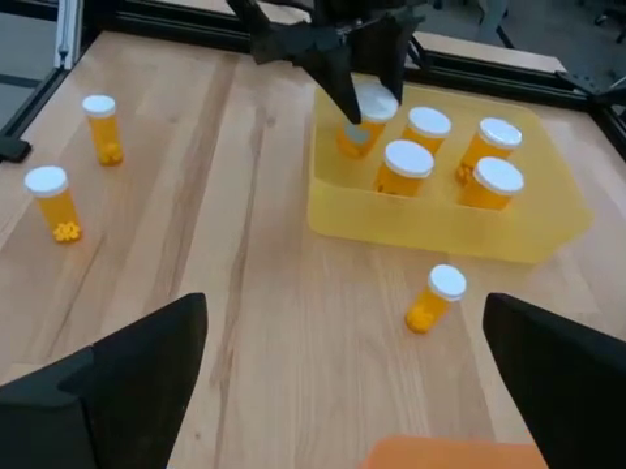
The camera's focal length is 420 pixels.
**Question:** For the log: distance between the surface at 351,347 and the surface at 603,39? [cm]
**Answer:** It's about 403.8 cm.

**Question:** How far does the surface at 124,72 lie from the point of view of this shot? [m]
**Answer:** It's roughly 0.503 m from the lens.

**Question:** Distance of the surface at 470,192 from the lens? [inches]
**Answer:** 15.6 in from the camera.

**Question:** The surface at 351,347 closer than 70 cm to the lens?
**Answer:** yes

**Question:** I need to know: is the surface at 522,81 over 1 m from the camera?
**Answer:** no

